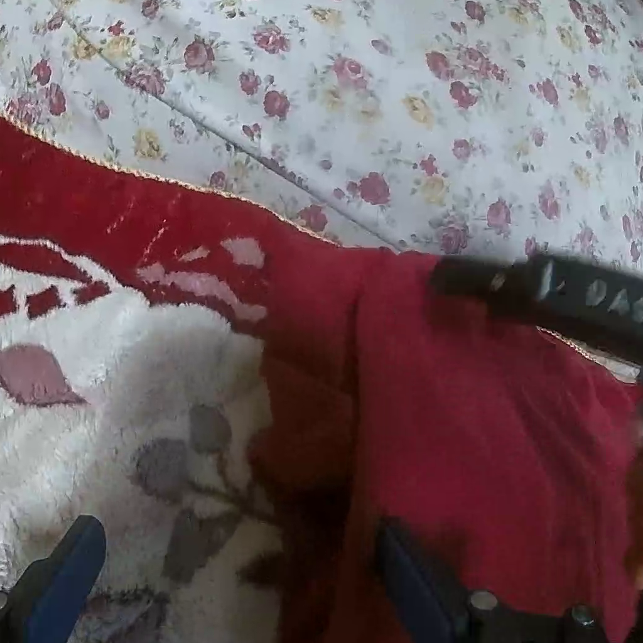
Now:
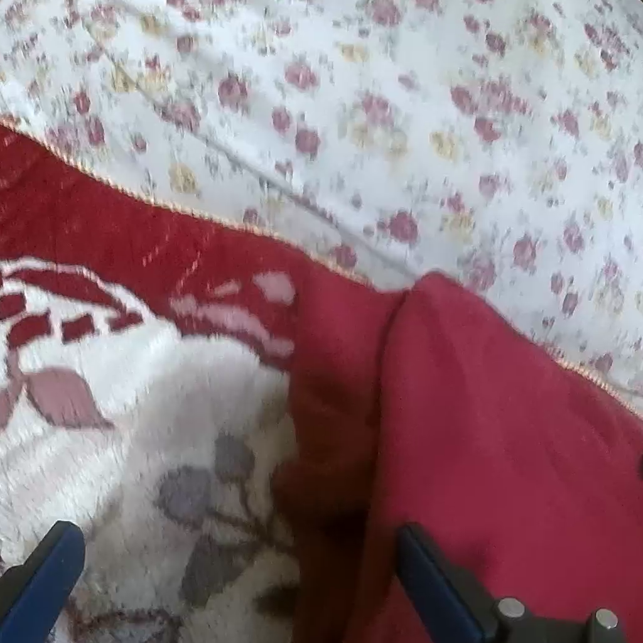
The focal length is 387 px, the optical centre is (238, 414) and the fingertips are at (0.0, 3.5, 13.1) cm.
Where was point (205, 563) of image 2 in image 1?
[186, 538]
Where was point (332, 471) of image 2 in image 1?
[309, 441]
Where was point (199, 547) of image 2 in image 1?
[180, 522]
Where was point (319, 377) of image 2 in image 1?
[291, 344]
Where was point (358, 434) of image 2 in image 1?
[333, 404]
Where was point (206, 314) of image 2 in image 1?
[174, 282]
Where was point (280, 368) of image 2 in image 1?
[252, 334]
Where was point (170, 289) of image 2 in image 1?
[136, 258]
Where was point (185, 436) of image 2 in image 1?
[158, 407]
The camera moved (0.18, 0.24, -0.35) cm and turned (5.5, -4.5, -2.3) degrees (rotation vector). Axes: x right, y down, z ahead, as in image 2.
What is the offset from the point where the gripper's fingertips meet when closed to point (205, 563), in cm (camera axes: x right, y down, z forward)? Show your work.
In image 1: (186, 538)
Lens distortion: too large to triangulate
Depth: about 13.6 cm
Right of the camera: about -1.2 cm
Down from the camera: about 5.5 cm
From the fingertips = (right, down, depth) - fingertips = (-1.2, 5.5, 13.6) - (0.0, 3.5, 13.1) = (-1.2, 2.0, 0.5) cm
Between the fingers? no
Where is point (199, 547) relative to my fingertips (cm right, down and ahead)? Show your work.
In image 1: (180, 522)
Lens distortion: too large to triangulate
Depth: about 13.8 cm
Right of the camera: about -1.5 cm
Down from the camera: about 5.0 cm
From the fingertips = (right, down, depth) - fingertips = (-1.5, 5.0, 13.8) - (0.0, 3.5, 13.1) = (-1.5, 1.5, 0.7) cm
Between the fingers? maybe
